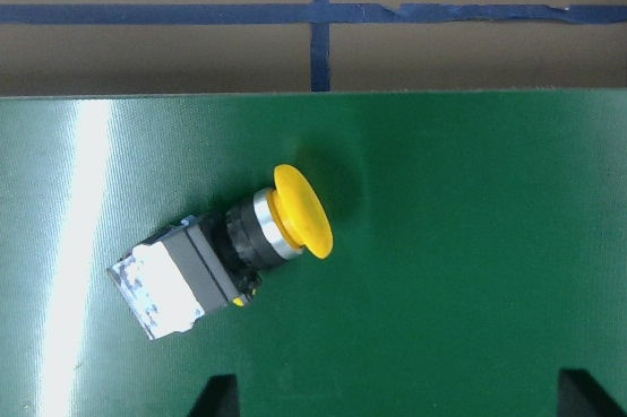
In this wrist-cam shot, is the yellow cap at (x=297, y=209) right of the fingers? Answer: No
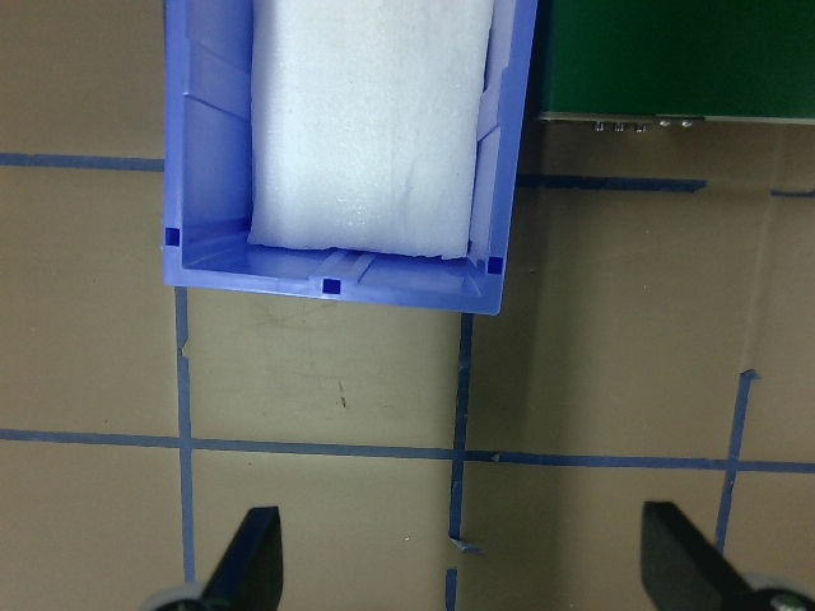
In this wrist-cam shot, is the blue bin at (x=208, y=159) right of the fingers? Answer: No
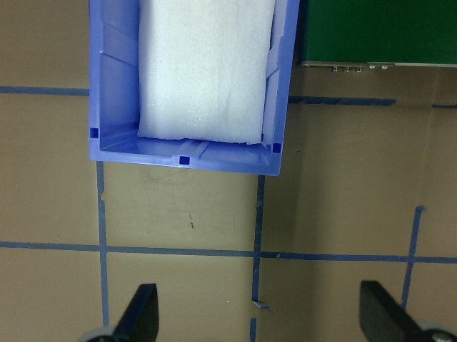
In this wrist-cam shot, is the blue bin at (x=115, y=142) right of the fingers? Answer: No
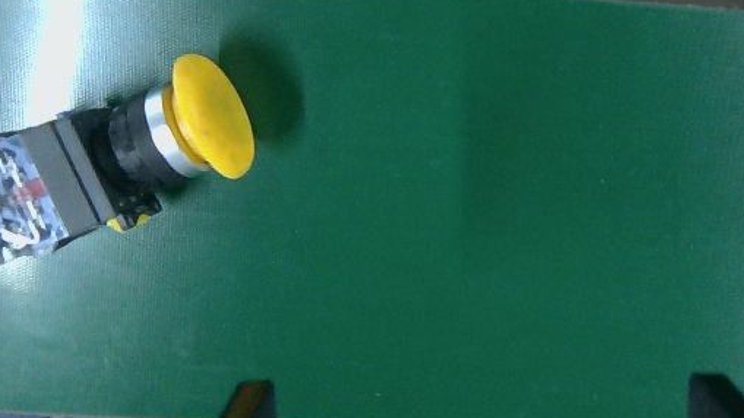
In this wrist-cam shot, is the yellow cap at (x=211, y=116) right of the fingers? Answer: No
